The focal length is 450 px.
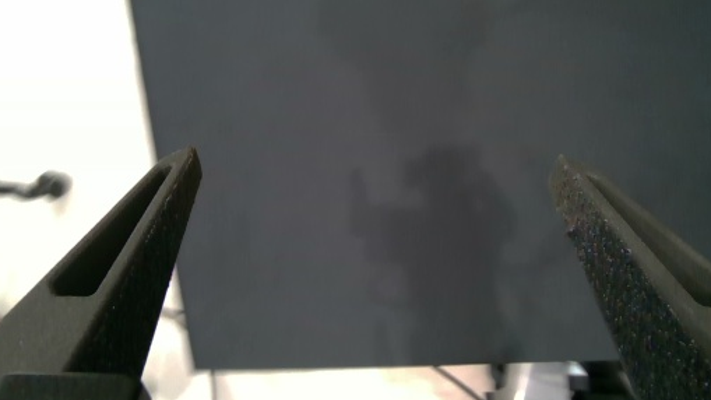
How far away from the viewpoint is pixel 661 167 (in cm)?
34.6

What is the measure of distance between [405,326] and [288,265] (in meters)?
0.117

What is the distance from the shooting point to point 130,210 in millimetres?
94

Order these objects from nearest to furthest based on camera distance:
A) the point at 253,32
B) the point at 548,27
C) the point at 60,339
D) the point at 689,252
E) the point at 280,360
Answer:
1. the point at 60,339
2. the point at 689,252
3. the point at 548,27
4. the point at 253,32
5. the point at 280,360

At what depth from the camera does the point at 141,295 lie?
8.7cm

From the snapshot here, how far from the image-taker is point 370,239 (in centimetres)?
39.5

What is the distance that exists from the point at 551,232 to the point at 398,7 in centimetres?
21.8

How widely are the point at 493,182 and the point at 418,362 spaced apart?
0.557 feet

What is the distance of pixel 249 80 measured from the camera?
15.43 inches

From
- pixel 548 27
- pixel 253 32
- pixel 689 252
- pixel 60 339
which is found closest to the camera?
pixel 60 339

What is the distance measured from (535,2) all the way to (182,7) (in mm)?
299

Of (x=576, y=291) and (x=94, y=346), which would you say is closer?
(x=94, y=346)

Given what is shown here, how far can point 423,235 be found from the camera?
38.6cm

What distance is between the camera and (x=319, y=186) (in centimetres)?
39.6

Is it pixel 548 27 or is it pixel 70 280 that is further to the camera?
pixel 548 27

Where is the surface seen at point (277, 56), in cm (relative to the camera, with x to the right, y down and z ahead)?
(-6.8, -12.4, 38.4)

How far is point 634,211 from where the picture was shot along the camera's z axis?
0.334ft

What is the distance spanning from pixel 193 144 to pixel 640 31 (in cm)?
37.5

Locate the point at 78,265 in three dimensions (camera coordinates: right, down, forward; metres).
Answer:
(-0.051, 0.012, 0.081)

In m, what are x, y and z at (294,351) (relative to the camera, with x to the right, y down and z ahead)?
(-0.057, 0.140, 0.424)

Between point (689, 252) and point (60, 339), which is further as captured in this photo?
point (689, 252)

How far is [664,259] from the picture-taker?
3.73 inches
